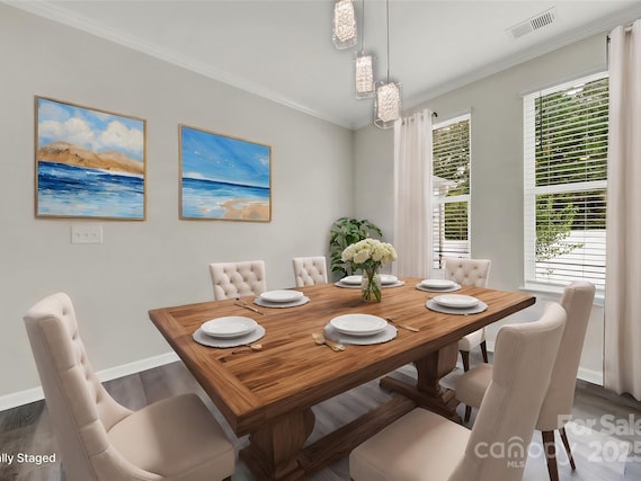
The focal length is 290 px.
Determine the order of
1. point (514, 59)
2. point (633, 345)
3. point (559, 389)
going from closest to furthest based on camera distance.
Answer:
point (559, 389) → point (633, 345) → point (514, 59)

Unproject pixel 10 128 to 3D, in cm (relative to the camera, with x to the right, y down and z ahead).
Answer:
(-222, -80, 199)

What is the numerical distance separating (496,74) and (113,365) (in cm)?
458

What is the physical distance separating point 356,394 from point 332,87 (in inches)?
126

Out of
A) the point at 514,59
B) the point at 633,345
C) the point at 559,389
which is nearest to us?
the point at 559,389

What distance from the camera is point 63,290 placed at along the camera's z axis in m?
2.19

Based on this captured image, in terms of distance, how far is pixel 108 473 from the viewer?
2.50 ft

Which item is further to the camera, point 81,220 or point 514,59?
point 514,59

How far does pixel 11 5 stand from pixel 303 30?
2.11 metres

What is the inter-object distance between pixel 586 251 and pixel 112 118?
4236mm

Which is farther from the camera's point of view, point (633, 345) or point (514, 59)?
point (514, 59)

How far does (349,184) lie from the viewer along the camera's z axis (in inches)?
178

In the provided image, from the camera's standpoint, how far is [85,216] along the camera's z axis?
7.44 feet

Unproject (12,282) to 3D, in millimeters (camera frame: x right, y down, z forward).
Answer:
(-2221, 301, 2013)

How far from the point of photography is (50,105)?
6.98 feet

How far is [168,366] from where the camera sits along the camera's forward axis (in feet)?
8.71

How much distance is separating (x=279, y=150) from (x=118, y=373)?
284 centimetres

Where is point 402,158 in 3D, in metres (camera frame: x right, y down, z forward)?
(1.06, -1.06, 3.75)

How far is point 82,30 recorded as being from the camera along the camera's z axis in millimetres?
2267

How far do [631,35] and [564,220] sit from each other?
1.43 meters

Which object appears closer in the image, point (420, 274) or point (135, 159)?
point (135, 159)

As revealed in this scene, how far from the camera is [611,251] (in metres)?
2.25

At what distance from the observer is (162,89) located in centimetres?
268
